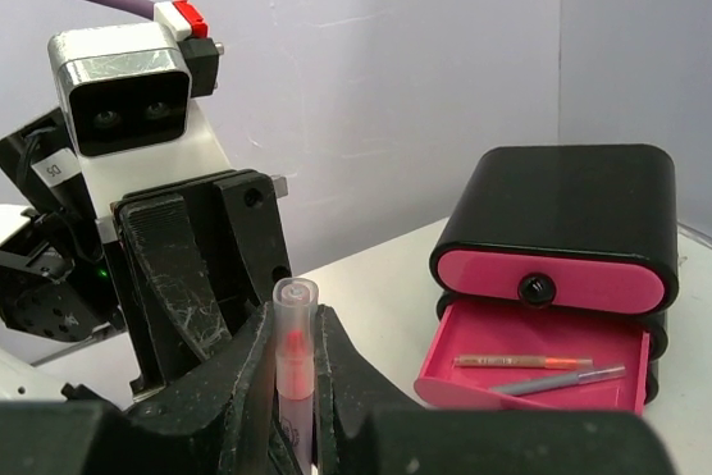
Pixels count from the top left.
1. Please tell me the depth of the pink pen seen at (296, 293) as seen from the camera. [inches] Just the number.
5.4
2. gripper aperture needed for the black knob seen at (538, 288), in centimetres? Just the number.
2.8
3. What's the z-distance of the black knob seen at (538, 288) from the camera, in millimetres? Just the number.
411
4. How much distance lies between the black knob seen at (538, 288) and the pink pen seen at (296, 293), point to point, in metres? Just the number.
0.332
